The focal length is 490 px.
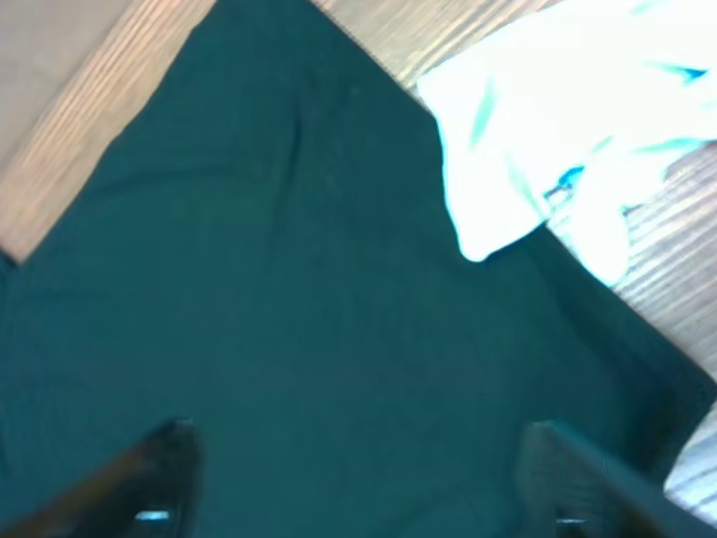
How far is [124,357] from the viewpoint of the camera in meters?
0.436

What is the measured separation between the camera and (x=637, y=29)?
0.843 feet

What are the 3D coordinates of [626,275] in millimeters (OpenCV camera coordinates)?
(157, 4, 283)

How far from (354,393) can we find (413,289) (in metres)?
0.085

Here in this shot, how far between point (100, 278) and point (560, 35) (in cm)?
42.4

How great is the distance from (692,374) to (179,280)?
1.220ft

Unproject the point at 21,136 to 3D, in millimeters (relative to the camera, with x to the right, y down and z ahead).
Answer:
(-357, -140, 509)

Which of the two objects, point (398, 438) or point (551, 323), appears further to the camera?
point (398, 438)

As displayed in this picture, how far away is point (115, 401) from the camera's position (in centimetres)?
43.7

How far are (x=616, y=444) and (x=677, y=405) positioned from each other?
40 mm

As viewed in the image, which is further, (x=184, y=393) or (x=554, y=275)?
(x=184, y=393)

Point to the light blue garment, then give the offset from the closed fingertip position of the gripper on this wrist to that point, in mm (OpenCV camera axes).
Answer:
[589, 105], offset (130, -127, 177)

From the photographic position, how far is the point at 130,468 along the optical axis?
69mm

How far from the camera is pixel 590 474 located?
2.70 inches

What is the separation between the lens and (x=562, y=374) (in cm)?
29.1

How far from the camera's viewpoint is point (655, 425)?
27.1 cm

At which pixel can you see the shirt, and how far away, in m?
(262, 284), 0.381 m

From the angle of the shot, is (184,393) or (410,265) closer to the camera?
(410,265)

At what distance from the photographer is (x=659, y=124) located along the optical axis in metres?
0.261
